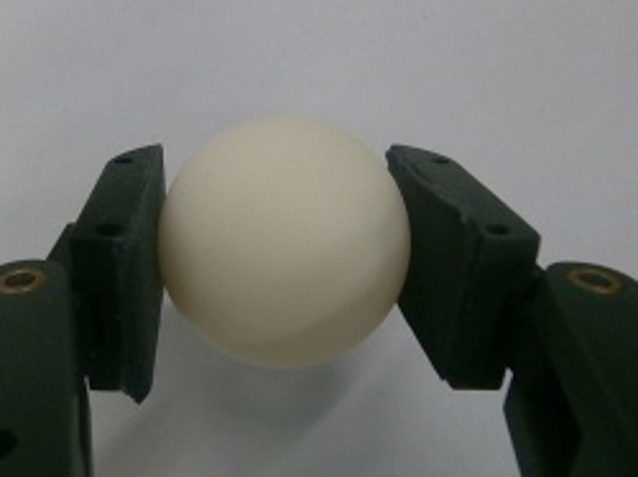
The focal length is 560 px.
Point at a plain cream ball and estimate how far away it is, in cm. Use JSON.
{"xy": [284, 241], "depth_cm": 9.2}
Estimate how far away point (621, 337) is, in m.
0.068
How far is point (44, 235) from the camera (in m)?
0.128
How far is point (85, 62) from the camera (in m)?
0.146
